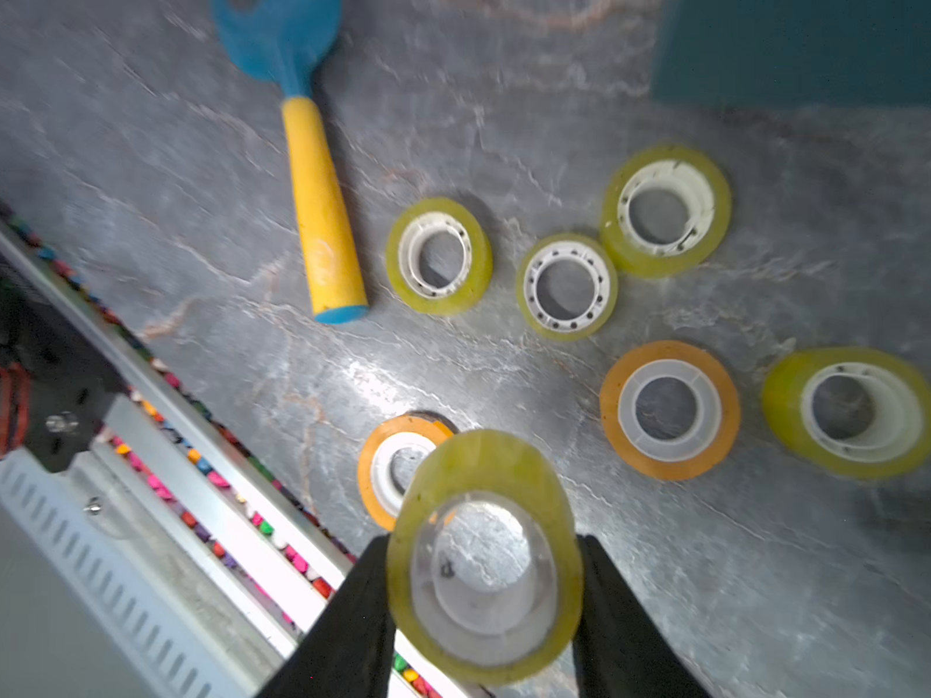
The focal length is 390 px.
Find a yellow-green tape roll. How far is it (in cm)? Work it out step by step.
Pixel: (489, 636)
Edge pixels: (387, 557), (580, 557)
Span in pixels = 580 − 387 = 193 px
Actual span ≈ 3.9 cm
Distance from the camera = focal length × actual span ÷ span in pixels = 390 × 3.9 ÷ 193 = 7.9 cm
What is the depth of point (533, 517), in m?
0.077
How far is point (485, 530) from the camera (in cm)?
18.6
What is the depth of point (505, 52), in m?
0.186
